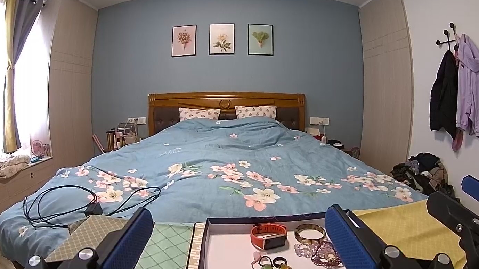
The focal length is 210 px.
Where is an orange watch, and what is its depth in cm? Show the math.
Position in the image: (275, 241)
Edges: (250, 238), (287, 233)
Size in the image = √((287 − 250)² + (238 − 233)²) = 37 px
True size ≈ 6.3 cm
Depth = focal length × true size ÷ size in the image = 210 × 6.3 ÷ 37 = 35.8 cm
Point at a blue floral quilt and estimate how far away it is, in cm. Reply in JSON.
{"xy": [248, 167], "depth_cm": 102.0}
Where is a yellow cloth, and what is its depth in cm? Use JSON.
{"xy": [406, 226], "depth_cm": 34.1}
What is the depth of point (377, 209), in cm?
41.9
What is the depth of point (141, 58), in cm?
228.2
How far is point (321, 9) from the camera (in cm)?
218.9
